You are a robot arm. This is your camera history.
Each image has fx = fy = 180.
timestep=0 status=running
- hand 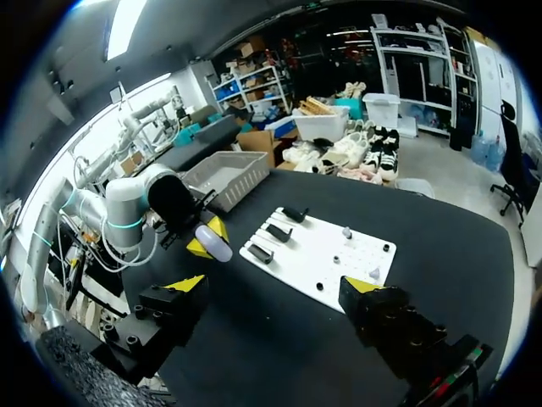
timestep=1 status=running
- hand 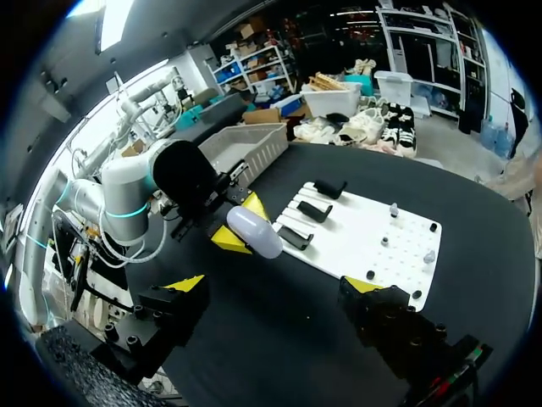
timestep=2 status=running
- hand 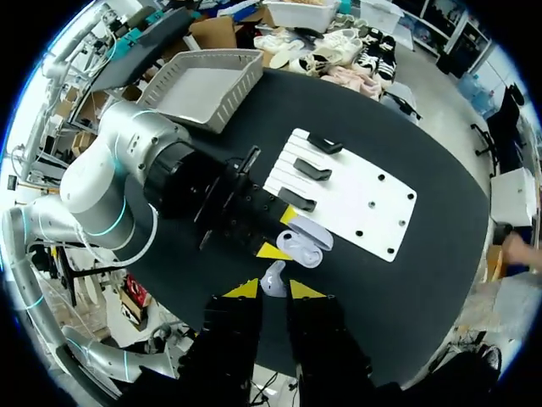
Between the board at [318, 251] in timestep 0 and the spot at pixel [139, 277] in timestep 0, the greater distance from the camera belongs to the spot at pixel [139, 277] in timestep 0.
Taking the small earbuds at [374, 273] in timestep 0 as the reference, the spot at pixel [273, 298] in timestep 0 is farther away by 6.7 centimeters.
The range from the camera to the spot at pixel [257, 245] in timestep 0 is 39.5 centimeters.
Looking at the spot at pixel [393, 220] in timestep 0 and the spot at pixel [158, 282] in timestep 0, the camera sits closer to the spot at pixel [393, 220] in timestep 0.
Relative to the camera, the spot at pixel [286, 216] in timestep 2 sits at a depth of 17.9 centimeters.
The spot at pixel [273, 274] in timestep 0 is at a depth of 33.1 centimeters.
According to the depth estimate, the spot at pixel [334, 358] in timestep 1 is 17.0 centimeters from the camera.
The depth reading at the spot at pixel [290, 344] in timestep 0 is 22.9 centimeters.
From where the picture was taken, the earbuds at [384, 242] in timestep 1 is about 23.5 centimeters away.
